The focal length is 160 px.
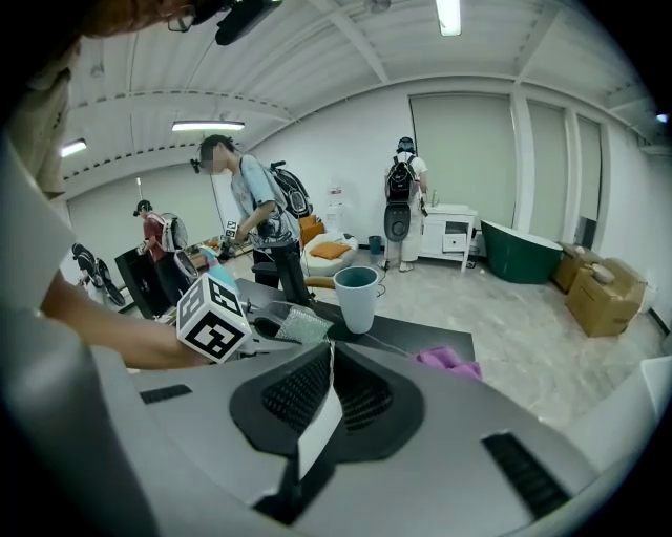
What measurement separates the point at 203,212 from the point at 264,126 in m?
2.558

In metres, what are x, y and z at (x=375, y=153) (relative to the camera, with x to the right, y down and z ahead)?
(0.625, -1.856, 2.260)

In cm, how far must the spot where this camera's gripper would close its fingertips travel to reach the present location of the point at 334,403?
17.6

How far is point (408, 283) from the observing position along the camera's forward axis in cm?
183.7

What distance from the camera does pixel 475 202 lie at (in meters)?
1.882

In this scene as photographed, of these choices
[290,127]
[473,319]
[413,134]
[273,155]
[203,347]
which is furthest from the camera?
[273,155]

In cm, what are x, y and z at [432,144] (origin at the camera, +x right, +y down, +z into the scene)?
(144.3, -185.9, 184.7)

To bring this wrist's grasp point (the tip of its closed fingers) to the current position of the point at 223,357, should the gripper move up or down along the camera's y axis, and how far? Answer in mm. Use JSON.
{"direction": "down", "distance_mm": 63}

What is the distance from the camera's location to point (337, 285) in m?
0.275

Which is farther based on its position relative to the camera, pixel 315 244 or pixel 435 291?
pixel 315 244

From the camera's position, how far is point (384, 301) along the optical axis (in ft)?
5.324

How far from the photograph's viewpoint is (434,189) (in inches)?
83.46

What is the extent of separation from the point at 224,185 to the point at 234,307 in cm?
481.6

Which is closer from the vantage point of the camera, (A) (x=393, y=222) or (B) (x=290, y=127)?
(A) (x=393, y=222)

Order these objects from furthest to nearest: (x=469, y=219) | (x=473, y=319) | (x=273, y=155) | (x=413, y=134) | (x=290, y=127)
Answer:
(x=273, y=155) → (x=290, y=127) → (x=413, y=134) → (x=469, y=219) → (x=473, y=319)

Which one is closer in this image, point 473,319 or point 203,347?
point 203,347

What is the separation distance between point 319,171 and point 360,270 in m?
3.171

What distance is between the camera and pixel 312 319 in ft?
0.881

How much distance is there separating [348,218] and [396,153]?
1410 mm

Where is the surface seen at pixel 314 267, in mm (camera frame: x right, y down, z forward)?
(-318, 32, 2163)

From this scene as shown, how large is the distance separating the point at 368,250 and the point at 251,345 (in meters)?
2.939

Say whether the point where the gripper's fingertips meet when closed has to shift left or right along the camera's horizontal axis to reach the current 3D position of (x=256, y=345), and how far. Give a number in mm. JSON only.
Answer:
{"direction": "left", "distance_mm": 108}

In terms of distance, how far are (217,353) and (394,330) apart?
30.9 cm

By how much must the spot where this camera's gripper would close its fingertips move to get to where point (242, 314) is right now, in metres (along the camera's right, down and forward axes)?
(-0.120, 0.011, 0.080)

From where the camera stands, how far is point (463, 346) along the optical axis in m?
0.227

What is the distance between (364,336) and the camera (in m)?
0.309

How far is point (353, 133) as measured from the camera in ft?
7.395
